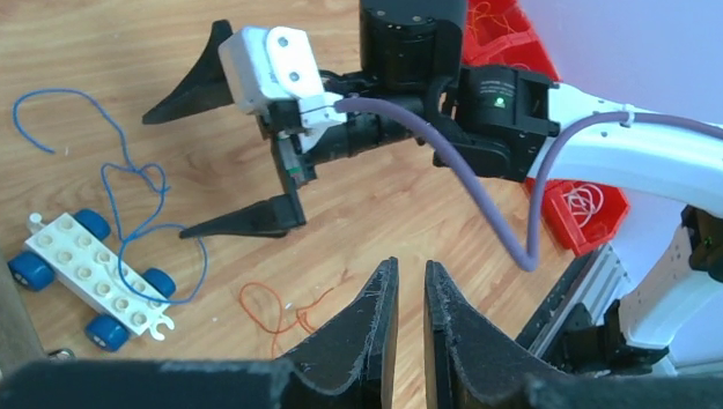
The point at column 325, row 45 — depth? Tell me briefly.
Somewhere near 639 millimeters.

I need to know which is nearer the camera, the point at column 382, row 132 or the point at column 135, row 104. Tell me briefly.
Going with the point at column 382, row 132.

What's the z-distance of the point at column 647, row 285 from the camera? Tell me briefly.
About 539 millimeters.

